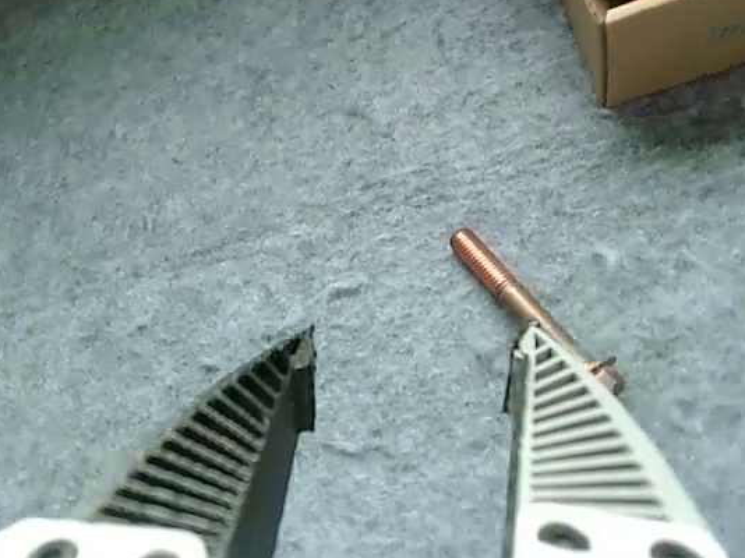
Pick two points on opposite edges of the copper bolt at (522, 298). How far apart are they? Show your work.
Physical size ≈ 7.4 cm
Edges: (451, 235), (621, 388)
Apparent size = √((621 − 451)² + (388 − 235)²) = 229 px
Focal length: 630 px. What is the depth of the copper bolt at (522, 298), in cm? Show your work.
Depth = focal length × physical size ÷ apparent size = 630 × 7.4 ÷ 229 = 20.4 cm
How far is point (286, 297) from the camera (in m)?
0.253
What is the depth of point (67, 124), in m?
0.335
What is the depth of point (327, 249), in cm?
25.3
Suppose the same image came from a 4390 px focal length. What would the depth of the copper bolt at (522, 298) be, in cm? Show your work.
Depth = focal length × physical size ÷ apparent size = 4390 × 7.4 ÷ 229 = 141.9 cm
